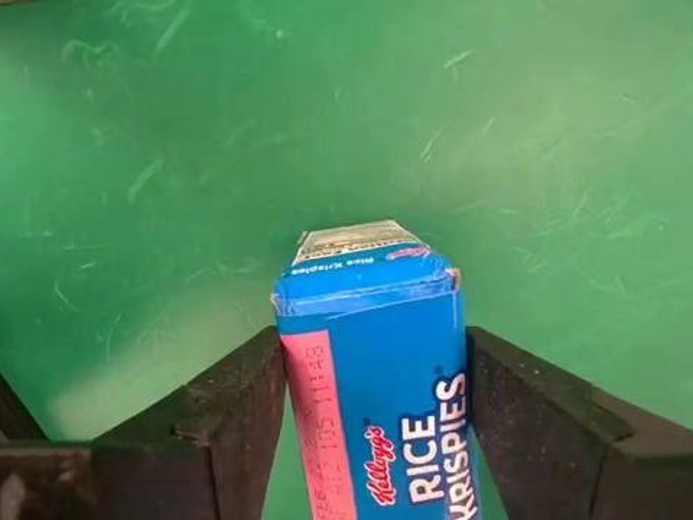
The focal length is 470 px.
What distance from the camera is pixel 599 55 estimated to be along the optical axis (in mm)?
207

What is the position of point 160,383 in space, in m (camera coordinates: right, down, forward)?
(-0.093, 0.062, 0.229)

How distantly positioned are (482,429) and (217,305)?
0.16 meters

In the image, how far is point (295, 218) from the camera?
0.22 m

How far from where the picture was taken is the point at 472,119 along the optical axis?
21.0 centimetres

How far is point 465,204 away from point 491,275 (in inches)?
1.42

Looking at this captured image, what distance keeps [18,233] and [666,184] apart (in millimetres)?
302

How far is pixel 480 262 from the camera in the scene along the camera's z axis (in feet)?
0.73

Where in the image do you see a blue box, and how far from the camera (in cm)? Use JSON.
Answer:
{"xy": [380, 390], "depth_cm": 9.4}

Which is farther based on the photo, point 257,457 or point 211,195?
point 211,195

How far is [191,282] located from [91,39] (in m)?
0.12

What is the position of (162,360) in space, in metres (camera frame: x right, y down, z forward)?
(-0.091, 0.050, 0.227)

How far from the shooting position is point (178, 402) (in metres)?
0.07

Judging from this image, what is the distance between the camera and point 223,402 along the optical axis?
2.65 inches

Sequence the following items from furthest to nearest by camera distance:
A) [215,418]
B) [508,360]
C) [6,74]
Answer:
[6,74] → [508,360] → [215,418]

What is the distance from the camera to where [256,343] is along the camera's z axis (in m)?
0.09

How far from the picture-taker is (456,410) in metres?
0.10
